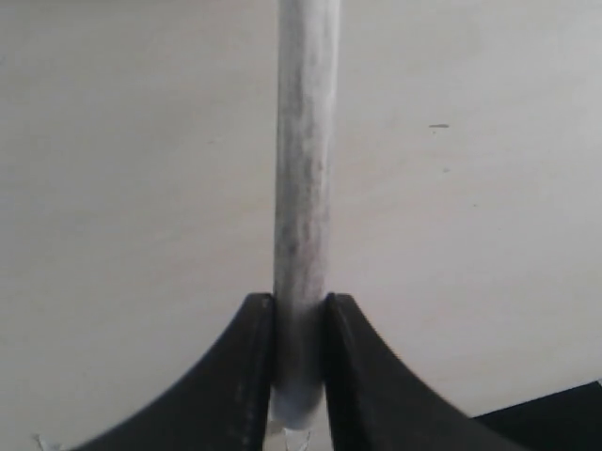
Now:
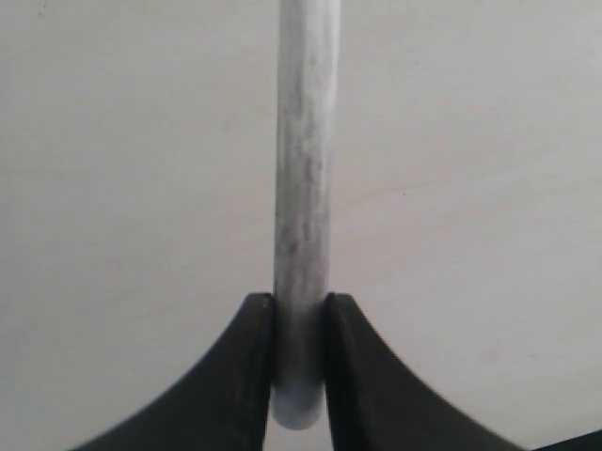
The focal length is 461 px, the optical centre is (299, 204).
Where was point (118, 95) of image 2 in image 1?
[58, 119]
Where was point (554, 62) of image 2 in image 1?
[392, 107]
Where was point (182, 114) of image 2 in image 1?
[107, 135]
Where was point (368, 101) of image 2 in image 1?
[252, 131]
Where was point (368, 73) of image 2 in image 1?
[252, 110]
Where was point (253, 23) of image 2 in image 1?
[165, 70]
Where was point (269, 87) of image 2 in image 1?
[176, 118]
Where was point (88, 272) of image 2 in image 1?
[23, 261]
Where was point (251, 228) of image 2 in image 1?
[159, 228]
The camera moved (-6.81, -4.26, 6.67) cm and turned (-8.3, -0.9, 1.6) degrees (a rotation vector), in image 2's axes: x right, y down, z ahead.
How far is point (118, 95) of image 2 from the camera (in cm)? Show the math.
Match in image 1: (58, 119)
Lens distortion: small
Without the rotation = (58, 119) rotated by (8.3, 0.9, -1.6) degrees = (55, 56)
Disparity in x = 55 - 118 = -63 px
Pixels from centre = 55 - 299 = -244 px
Depth = (focal length × move right - pixels from centre × move ahead) / disparity = (461 × (-6.81) - (-244) × 6.67) / (-63) = (-3139.41 - (-1627.48)) / (-63) = -1511.93 / (-63) = 24.0 cm
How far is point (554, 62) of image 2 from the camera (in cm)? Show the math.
Match in image 1: (392, 107)
Lens distortion: small
Without the rotation = (392, 107) rotated by (8.3, 0.9, -1.6) degrees = (400, 31)
Disparity in x = 400 - 554 = -154 px
Pixels from centre = 400 - 299 = 101 px
Depth = (focal length × move right - pixels from centre × move ahead) / disparity = (461 × (-6.81) - 101 × 6.67) / (-154) = (-3139.41 - 673.67) / (-154) = -3813.08 / (-154) = 24.8 cm
